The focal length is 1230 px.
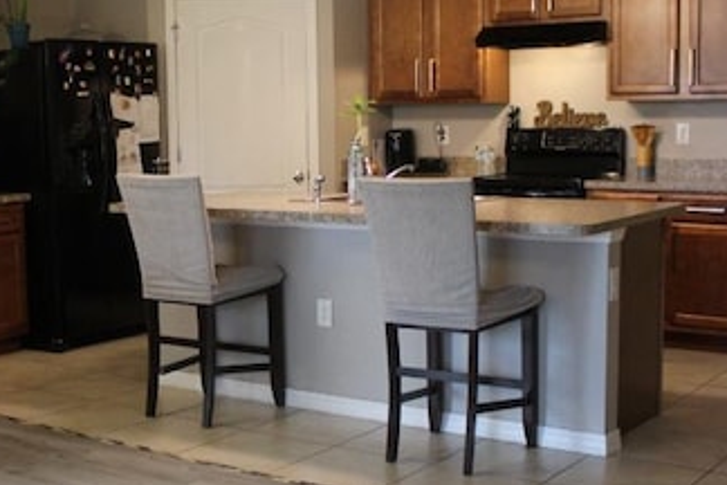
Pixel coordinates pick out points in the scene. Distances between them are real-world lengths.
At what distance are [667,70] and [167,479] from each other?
12.8 feet

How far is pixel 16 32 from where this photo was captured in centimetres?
666

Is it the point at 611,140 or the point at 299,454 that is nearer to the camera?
the point at 299,454

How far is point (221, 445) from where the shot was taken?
475 centimetres

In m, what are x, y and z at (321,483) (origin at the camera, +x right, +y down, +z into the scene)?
(-0.14, 0.84, 4.29)

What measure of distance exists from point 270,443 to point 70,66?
9.00 feet

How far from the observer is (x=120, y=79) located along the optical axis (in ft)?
22.4

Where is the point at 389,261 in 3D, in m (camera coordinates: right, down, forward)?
(0.09, 0.07, 4.42)

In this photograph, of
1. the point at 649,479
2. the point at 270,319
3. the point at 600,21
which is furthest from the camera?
the point at 600,21

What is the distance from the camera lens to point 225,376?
18.0 feet

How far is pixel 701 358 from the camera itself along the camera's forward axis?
6454 mm

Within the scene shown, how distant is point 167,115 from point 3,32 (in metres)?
1.08

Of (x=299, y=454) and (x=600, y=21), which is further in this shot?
(x=600, y=21)

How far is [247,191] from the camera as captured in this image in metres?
7.42

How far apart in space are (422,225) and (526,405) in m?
0.81

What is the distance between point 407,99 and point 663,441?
3429 mm

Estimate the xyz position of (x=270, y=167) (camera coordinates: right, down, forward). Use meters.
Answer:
(-0.57, -0.46, 7.52)

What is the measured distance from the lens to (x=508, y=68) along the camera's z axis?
7.69 m

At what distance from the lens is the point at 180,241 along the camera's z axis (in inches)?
193

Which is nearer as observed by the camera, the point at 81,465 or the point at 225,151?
the point at 81,465

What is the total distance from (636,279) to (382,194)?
3.98ft

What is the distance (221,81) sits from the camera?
24.3 ft

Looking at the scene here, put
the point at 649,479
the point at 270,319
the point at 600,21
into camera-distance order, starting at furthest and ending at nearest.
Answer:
the point at 600,21, the point at 270,319, the point at 649,479
